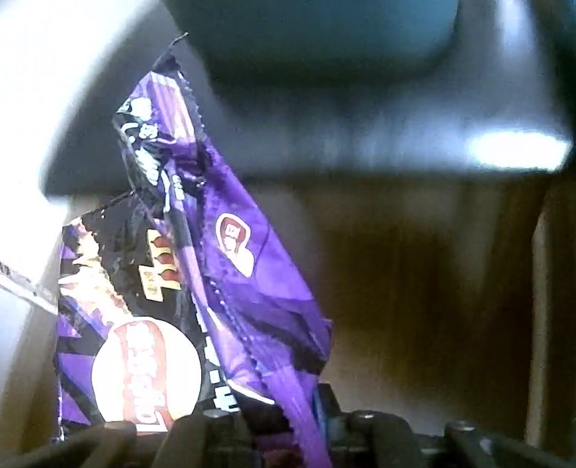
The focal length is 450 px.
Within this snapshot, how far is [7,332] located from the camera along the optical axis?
2.509ft

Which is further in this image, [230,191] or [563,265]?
[563,265]

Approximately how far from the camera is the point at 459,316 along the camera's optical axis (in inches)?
24.41

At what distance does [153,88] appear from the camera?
5.06 inches

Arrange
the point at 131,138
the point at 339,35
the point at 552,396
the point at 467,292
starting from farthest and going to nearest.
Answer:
the point at 467,292 > the point at 552,396 > the point at 339,35 > the point at 131,138

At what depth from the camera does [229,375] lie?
0.11 metres

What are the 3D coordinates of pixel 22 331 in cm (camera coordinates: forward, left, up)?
(80.6, 54.8, -18.5)

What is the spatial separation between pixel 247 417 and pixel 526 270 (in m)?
0.62

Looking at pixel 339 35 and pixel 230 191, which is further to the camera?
pixel 339 35

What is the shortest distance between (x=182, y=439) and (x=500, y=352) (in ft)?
2.00

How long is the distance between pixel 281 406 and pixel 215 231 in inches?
1.99

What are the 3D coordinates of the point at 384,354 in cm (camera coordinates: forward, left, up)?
(62.7, -14.0, -17.1)

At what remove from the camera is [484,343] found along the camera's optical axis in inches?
23.39

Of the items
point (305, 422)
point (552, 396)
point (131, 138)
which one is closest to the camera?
point (305, 422)

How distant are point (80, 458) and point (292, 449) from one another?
2.06 inches

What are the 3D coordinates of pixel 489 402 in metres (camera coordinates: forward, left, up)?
(0.556, -0.282, -0.228)

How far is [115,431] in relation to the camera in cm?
8.4

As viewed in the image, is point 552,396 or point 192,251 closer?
point 192,251

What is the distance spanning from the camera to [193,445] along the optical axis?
7.9 centimetres

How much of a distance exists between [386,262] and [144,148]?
59.6cm

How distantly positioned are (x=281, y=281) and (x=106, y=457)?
0.230ft

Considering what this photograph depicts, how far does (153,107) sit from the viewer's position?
5.01 inches

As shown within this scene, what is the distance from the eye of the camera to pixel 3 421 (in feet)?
2.39
